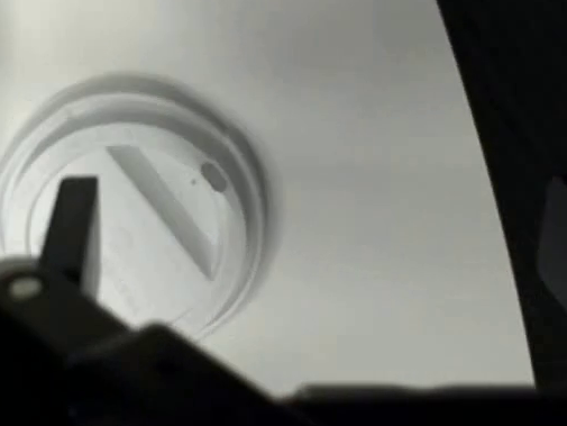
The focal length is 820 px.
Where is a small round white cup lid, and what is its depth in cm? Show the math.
Location: (168, 210)
Endpoints: (23, 130), (258, 268)
Size in pixels = sqrt((258 - 23)**2 + (268 - 130)**2) = 273 px
Real size ~ 8.9 cm
Distance from the camera = focal length * real size / size in pixels = 820 * 8.9 / 273 = 26.7 cm
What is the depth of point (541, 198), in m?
1.04
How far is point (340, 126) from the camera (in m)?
0.27
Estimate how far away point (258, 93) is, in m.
0.27
